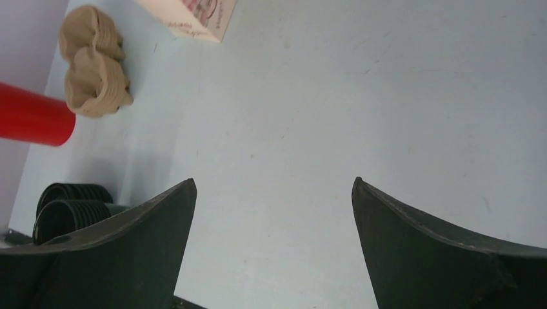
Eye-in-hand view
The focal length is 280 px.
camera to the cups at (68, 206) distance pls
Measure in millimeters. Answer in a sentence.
It's about 377 millimeters away.
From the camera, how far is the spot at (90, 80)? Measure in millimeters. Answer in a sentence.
The depth is 534 millimeters.
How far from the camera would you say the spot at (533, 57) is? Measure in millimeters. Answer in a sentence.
The depth is 335 millimeters.
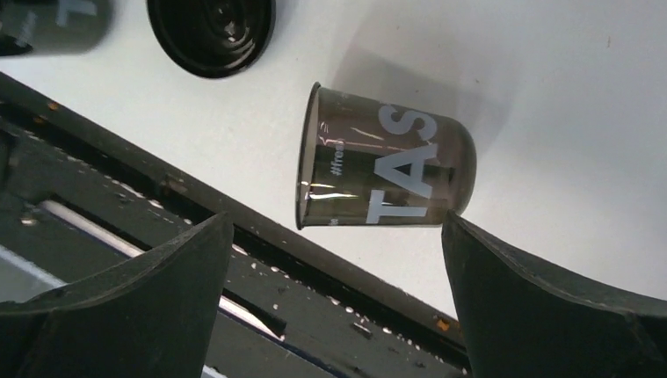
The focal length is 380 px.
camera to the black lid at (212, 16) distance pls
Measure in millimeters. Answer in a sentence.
It's about 256 millimeters away.
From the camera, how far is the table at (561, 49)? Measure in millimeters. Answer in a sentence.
The depth is 229 millimeters.
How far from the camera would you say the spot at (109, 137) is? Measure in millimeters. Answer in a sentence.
The depth is 312 millimeters.
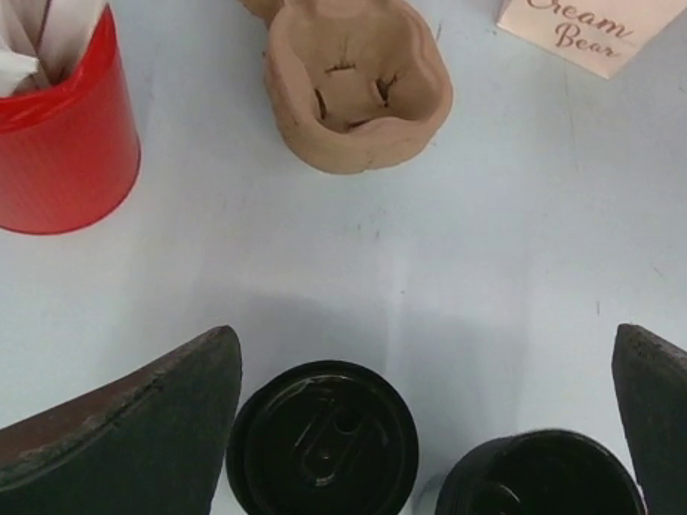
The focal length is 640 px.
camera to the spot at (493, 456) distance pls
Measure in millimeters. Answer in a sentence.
It's about 303 millimeters away.
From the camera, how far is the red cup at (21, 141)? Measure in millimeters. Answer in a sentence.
The depth is 293 millimeters.
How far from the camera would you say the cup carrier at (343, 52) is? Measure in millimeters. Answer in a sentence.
The depth is 429 millimeters.
